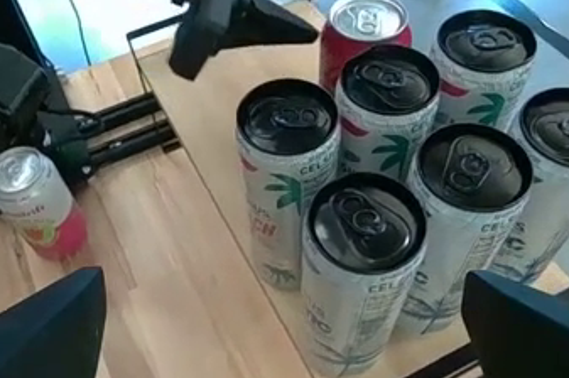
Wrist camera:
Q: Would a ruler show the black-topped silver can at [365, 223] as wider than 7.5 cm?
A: No
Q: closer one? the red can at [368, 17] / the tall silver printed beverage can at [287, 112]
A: The tall silver printed beverage can
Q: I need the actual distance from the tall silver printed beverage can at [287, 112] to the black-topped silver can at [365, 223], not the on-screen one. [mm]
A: 80 mm
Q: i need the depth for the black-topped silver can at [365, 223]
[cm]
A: 24.9 cm
